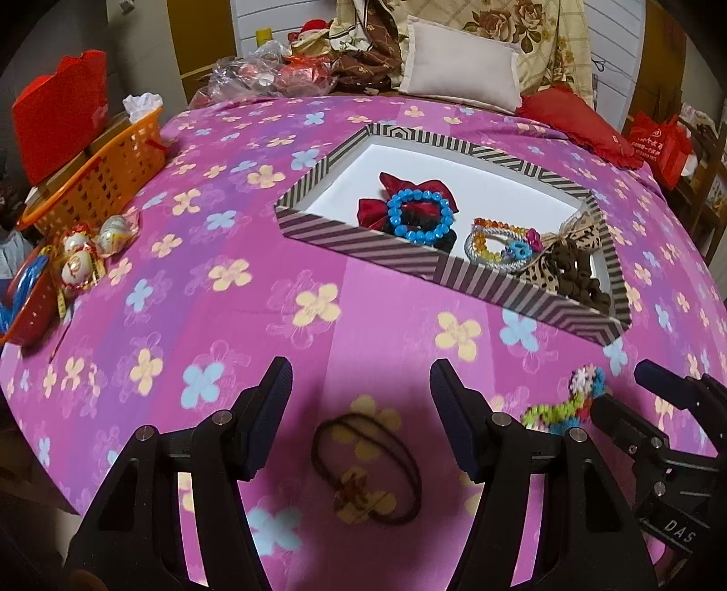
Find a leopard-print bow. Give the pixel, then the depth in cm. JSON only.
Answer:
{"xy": [572, 255], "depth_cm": 19.9}

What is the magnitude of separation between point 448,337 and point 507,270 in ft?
0.27

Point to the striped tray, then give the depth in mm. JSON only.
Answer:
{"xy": [358, 248], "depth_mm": 223}

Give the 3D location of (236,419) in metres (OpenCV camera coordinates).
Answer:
(-0.038, 0.038, 0.075)

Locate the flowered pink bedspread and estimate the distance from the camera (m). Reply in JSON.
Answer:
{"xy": [190, 255], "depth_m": 0.248}

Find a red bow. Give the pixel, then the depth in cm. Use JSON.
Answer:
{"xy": [372, 213], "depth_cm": 22.9}

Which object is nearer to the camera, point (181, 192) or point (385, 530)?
point (385, 530)

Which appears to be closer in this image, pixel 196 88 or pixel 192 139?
pixel 192 139

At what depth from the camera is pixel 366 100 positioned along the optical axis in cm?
54.0

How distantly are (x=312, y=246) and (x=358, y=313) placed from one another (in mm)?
82

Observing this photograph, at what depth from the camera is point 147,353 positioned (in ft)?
0.60

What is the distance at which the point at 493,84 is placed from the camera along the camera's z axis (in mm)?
609

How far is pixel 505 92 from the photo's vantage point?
61.3 cm

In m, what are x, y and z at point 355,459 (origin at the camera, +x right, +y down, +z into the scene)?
(-0.002, 0.095, 0.146)

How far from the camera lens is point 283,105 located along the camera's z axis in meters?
0.54

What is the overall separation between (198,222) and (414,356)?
0.899 feet

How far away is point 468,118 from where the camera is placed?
1.475 ft

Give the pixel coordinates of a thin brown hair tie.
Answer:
[365, 471]

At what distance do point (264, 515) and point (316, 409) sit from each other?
7.9 centimetres

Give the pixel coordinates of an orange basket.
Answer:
[97, 175]

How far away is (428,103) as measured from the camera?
0.51 metres

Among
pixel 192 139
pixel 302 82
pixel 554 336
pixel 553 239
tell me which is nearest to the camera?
pixel 554 336

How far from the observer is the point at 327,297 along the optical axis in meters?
0.21
